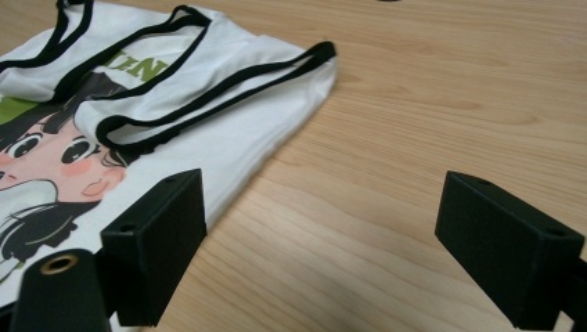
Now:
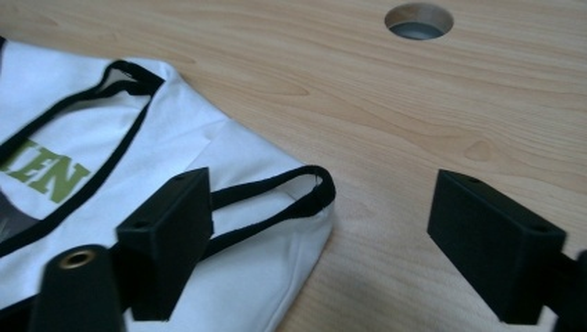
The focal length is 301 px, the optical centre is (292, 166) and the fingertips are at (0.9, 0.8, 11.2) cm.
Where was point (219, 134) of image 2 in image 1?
[257, 42]
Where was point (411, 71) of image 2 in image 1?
[385, 16]
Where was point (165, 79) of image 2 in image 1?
[214, 19]
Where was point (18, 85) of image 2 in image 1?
[105, 24]
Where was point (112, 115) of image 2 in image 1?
[177, 40]
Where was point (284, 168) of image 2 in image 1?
[300, 54]
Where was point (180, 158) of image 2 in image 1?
[231, 54]
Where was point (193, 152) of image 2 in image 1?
[239, 48]
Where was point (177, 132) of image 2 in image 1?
[229, 41]
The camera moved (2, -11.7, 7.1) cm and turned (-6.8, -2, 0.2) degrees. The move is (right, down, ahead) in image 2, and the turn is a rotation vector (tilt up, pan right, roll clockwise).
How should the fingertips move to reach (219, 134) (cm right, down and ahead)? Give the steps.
In image 1: (257, 42)
Lens distortion: small
Corrected for the turn = (257, 42) rotated by (6.8, 2, -0.2) degrees = (265, -1)
Shift in y = -1 - 134 = -135 px
Pixels from centre = -1 - 166 = -167 px
Depth = (focal length × move down - pixels from centre × move ahead) / shift = (301 × (-11.7) - (-167) × 7.1) / (-135) = (-3521.7 - (-1185.7)) / (-135) = -2336 / (-135) = 17.3 cm
Right of the camera = (x - centre x) × depth / focal length = (219 - 292) × 17.3 / 301 = -4.2 cm
Down from the camera = (y - centre y) × depth / focal length = (134 - 166) × 17.3 / 301 = -1.8 cm
From the fingertips = (right, down, depth) - fingertips = (-4.2, -1.8, 17.3) - (0.9, 0.8, 11.2) = (-5.1, -2.6, 6.1) cm
Between the fingers? no
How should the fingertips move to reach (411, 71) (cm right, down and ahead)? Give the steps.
In image 1: (385, 16)
Lens distortion: small
Corrected for the turn = (385, 16) rotated by (6.8, 2, -0.2) degrees = (403, -34)
Shift in y = -34 - 71 = -105 px
Pixels from centre = -34 - 166 = -200 px
Depth = (focal length × move down - pixels from centre × move ahead) / shift = (301 × (-11.7) - (-200) × 7.1) / (-105) = (-3521.7 - (-1420)) / (-105) = -2101.7 / (-105) = 20.0 cm
Right of the camera = (x - centre x) × depth / focal length = (411 - 292) × 20.0 / 301 = 7.9 cm
Down from the camera = (y - centre y) × depth / focal length = (71 - 166) × 20.0 / 301 = -6.3 cm
From the fingertips = (right, down, depth) - fingertips = (7.9, -6.3, 20.0) - (0.9, 0.8, 11.2) = (7.0, -7.1, 8.8) cm
Between the fingers? no
